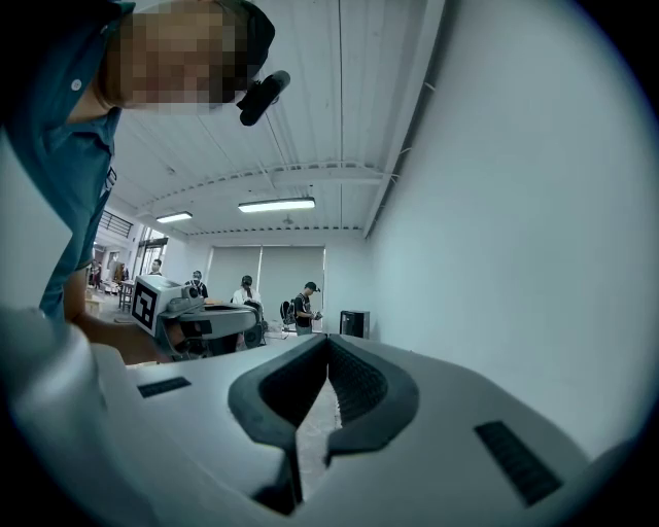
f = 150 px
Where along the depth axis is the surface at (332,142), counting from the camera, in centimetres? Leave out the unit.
143.3
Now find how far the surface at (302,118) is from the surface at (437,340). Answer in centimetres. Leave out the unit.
216.3
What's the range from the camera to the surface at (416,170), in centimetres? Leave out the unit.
119.1
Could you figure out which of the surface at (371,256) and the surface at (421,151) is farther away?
surface at (371,256)
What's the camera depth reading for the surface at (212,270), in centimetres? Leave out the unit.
371.5
